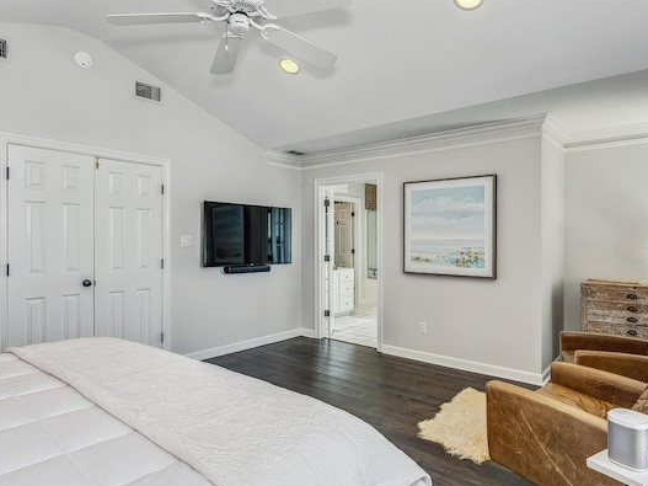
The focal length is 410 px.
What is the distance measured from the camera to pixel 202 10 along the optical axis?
303cm

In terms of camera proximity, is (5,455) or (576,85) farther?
(576,85)

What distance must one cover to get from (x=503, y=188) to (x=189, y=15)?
3.05 metres

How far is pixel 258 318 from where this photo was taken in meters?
5.13

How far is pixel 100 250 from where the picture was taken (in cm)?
380

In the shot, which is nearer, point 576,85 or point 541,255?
point 576,85

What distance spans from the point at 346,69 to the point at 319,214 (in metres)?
2.41

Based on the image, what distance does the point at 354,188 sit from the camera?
7.66 meters

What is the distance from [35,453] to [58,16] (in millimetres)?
3427

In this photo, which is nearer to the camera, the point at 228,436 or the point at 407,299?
the point at 228,436

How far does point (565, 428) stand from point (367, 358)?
295 cm

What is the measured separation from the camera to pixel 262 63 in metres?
3.56

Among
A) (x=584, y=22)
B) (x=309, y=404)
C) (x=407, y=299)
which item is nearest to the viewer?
(x=309, y=404)

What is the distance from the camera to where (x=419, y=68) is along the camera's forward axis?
124 inches

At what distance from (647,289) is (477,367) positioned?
165 cm

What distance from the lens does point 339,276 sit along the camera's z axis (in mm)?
7009

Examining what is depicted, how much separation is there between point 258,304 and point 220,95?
246 centimetres

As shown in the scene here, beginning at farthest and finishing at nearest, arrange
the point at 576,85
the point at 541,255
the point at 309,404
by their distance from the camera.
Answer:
the point at 541,255 > the point at 576,85 > the point at 309,404

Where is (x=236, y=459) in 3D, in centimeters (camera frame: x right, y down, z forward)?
(-25, 62, 118)

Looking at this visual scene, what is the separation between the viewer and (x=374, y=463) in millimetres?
1367

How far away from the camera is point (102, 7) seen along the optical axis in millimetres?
3218

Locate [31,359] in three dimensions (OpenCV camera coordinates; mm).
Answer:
(-1505, 604, 2183)

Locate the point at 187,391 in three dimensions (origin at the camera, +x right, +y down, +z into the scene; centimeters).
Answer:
(-55, 61, 169)
